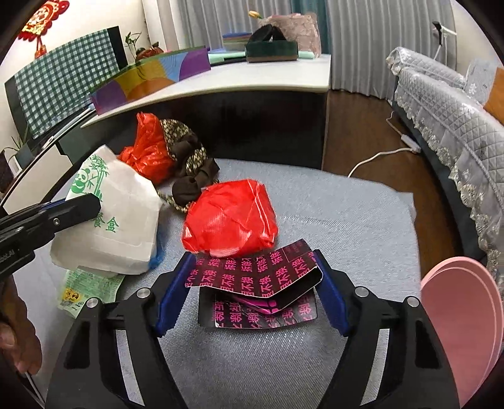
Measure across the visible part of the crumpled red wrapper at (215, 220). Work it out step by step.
Actual span ≈ 7.7 cm
Endpoints: (184, 225), (274, 213)
Span in the image = √((274 - 184)² + (225 - 213)²) = 91 px
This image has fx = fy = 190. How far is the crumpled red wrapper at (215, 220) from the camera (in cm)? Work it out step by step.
Depth = focal length × actual span / span in the image = 190 × 7.7 / 91 = 16.1 cm
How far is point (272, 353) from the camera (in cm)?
10.1
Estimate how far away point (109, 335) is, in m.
0.052
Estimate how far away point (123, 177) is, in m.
0.141
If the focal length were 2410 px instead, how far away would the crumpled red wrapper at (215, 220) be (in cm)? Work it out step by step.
Depth = focal length × actual span / span in the image = 2410 × 7.7 / 91 = 203.9 cm
